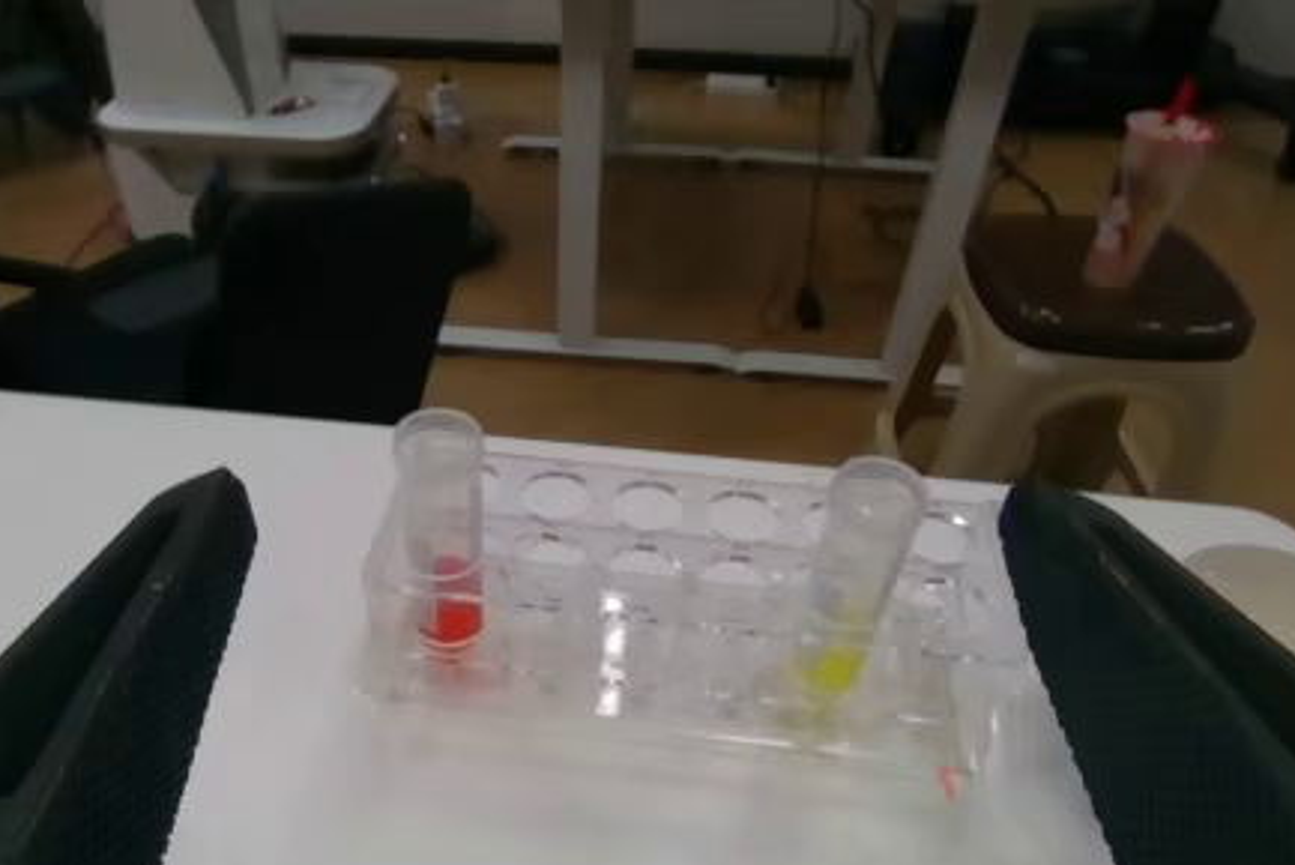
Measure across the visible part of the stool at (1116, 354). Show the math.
Physical size: about 39.3 cm
Edges: (930, 338), (1240, 365)
Size in pixels = sqrt((1240 - 930)^2 + (365 - 338)^2) = 311 px
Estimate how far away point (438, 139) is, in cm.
256.0
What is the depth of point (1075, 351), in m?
1.08
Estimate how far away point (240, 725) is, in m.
0.39
